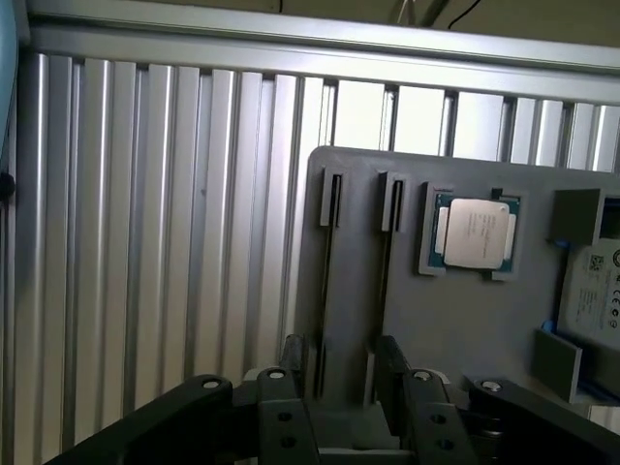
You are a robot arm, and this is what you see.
The distance between the lens and the surface at (235, 329) is 0.256 metres.
The image puts the processor chip located at (472, 233) at a depth of 0.234 metres.
A string stretched from the processor chip located at (472, 233) to the grey holder located at (455, 324) would measure 0.062 metres.
From the camera's viewpoint, the farther of the grey holder located at (455, 324) and the surface at (607, 240) is the grey holder located at (455, 324).
From the lens, the surface at (601, 293) is about 0.215 metres away.
From the viewpoint of this photo, the surface at (353, 80) is 0.248 metres away.
